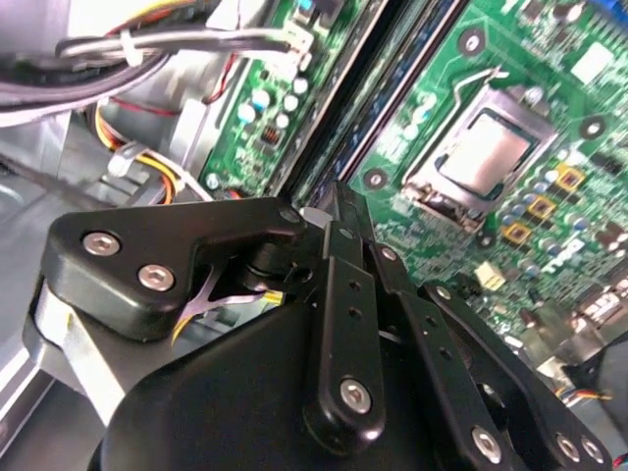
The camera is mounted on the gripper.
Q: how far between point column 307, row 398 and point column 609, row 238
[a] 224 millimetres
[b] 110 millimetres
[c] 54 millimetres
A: [a]
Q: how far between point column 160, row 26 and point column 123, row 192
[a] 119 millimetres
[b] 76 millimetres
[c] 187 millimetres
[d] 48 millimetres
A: [a]
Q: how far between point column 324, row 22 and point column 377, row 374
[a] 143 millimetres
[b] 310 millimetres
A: [a]
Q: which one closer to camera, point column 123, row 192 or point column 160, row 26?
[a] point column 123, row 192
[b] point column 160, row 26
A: [b]
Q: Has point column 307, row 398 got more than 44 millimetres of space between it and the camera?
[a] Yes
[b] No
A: [a]
